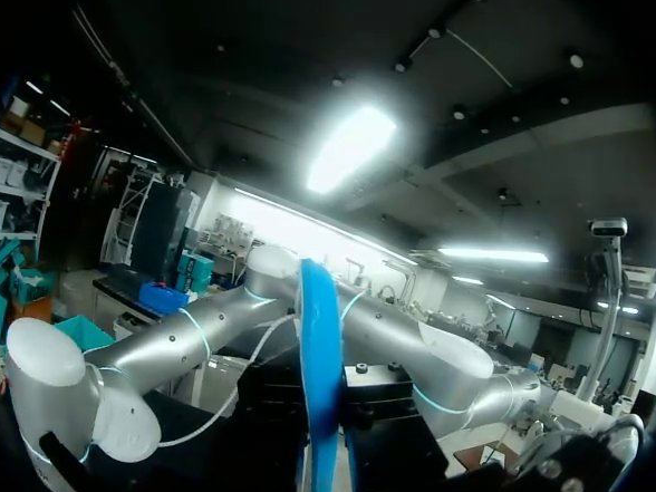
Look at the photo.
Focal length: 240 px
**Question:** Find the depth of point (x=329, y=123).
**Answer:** ~240.0 centimetres

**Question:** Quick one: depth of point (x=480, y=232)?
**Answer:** ~345.9 centimetres

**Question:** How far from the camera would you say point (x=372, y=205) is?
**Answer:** ~456.1 centimetres

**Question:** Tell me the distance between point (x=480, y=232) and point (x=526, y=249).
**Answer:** ~159.0 centimetres

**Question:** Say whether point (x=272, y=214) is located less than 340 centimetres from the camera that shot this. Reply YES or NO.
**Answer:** NO

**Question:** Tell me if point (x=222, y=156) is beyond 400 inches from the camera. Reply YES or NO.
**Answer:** NO

